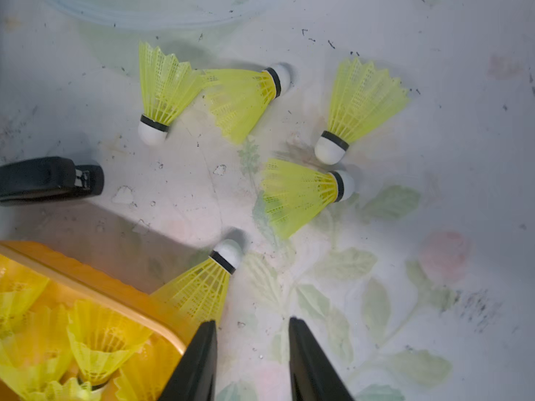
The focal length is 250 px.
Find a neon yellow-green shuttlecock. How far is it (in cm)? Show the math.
Position in the image: (107, 338)
Edges: (68, 328), (125, 360)
Apparent size = √((125 - 68)² + (360 - 328)²) = 65 px
True size ≈ 5.0 cm
Depth = focal length × true size / apparent size = 250 × 5.0 / 65 = 19.2 cm
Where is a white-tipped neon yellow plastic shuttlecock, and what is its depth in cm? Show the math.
Position in the image: (171, 84)
Edges: (141, 93), (198, 94)
Apparent size = √((198 - 141)² + (94 - 93)²) = 57 px
True size ≈ 5.3 cm
Depth = focal length × true size / apparent size = 250 × 5.3 / 57 = 23.2 cm
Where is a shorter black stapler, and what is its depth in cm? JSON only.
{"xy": [39, 180], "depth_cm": 21.2}
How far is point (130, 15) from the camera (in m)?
0.276
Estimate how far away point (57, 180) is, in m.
0.211
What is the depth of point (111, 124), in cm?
26.2
